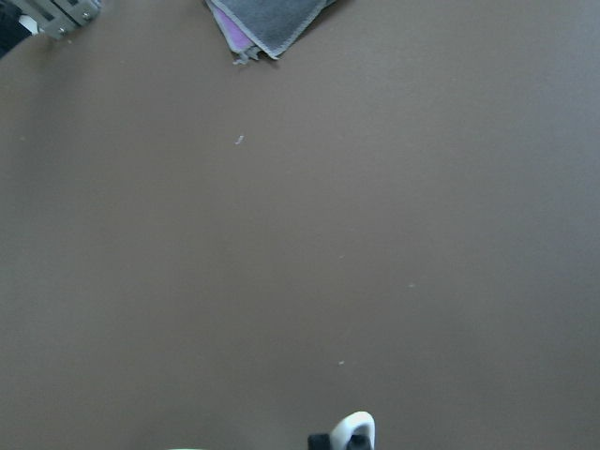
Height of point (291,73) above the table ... 0 mm
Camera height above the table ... 324 mm
